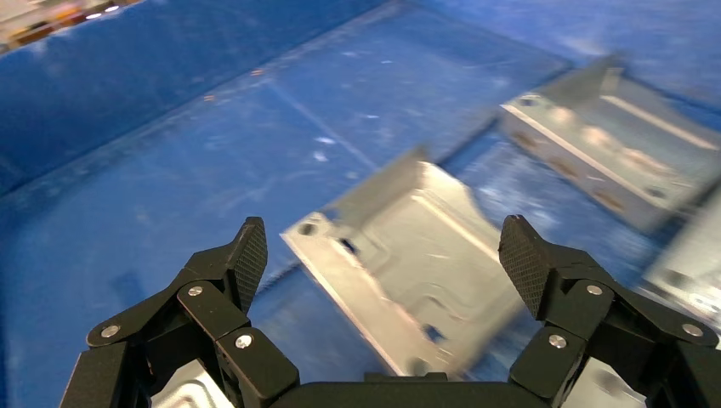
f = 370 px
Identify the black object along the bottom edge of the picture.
It is a robot gripper with two jointed fingers.
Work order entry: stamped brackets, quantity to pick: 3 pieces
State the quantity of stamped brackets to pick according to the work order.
The work order says to pick 3 pieces.
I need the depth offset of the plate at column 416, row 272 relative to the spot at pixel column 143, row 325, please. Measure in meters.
The plate at column 416, row 272 is 0.113 metres farther back.
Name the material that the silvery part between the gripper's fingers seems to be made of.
Sheet metal
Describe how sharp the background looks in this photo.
Blurry, out of focus
